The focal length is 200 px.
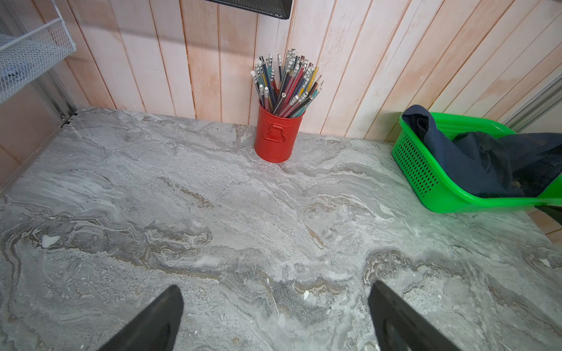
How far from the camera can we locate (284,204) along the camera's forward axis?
0.393 metres

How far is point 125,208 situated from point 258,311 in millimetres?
270

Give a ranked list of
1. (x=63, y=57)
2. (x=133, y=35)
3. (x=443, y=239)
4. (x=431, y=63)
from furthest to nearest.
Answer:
(x=431, y=63), (x=443, y=239), (x=133, y=35), (x=63, y=57)

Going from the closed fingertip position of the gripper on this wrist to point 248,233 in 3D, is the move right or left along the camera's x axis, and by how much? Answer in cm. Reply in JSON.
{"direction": "left", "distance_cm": 4.5}

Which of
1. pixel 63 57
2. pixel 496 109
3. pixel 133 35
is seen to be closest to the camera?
pixel 63 57

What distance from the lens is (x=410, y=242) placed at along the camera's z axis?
15.46 inches

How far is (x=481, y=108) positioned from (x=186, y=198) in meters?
0.804

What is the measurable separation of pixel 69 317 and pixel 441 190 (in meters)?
0.632

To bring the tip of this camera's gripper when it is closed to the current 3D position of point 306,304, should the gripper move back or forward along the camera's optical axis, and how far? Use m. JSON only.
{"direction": "forward", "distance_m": 0.202}

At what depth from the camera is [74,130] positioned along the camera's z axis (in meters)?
0.408

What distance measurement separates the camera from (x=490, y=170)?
18.41 inches

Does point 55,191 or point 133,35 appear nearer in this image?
point 55,191

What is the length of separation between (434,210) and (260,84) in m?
0.451

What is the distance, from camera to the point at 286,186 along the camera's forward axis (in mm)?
419

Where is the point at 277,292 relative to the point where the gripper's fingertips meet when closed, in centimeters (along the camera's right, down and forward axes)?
(0.5, 10.7, 20.5)

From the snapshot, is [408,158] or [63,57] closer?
[63,57]

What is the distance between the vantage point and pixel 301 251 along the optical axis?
342 mm

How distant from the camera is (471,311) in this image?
1.097 feet

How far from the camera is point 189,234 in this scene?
0.326m

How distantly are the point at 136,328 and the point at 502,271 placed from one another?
24.06 inches

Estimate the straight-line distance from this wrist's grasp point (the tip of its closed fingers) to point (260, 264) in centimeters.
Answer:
23.8

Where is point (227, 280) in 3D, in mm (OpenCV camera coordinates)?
(-72, 139, 297)

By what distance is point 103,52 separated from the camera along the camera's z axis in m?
0.397

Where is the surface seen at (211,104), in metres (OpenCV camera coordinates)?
(-0.160, -0.180, 0.494)

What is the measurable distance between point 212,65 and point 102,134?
0.272m

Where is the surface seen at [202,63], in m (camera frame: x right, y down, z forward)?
(-0.158, -0.239, 0.426)
